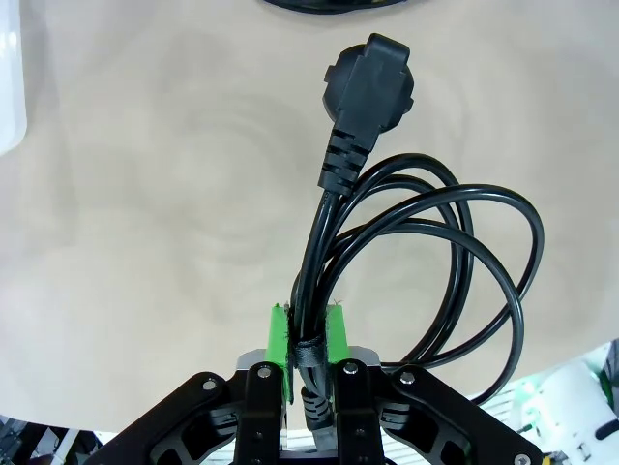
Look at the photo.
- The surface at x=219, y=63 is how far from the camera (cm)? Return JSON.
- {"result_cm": 22.3}
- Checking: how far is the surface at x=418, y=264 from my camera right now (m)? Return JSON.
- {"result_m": 0.276}
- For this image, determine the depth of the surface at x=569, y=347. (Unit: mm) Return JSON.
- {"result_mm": 315}
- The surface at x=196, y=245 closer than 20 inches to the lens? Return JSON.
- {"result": true}
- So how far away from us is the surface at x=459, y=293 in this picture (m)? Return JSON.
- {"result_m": 0.158}
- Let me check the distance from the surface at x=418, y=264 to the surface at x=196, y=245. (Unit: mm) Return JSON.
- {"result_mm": 179}
